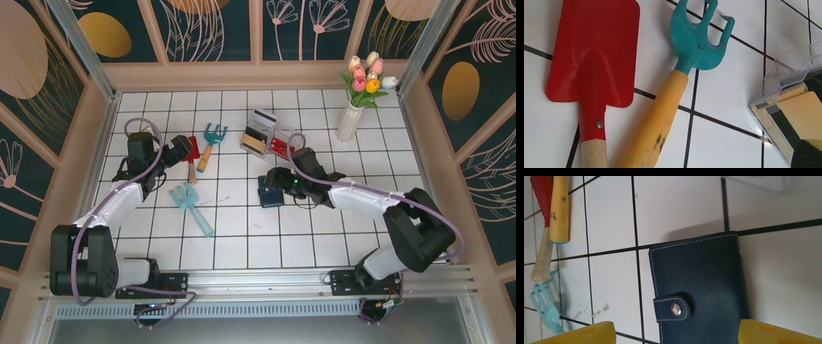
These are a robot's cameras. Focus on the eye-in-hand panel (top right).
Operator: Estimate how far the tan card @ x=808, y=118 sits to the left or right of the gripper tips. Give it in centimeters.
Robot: 15.9 cm to the right.
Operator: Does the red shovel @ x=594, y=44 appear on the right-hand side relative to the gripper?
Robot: Nope.
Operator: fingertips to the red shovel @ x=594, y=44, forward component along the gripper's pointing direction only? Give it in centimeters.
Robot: Approx. 12.8 cm.
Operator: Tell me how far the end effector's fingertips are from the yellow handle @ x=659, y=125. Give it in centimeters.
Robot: Approx. 12.8 cm.
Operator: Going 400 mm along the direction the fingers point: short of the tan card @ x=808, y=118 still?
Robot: Nope.
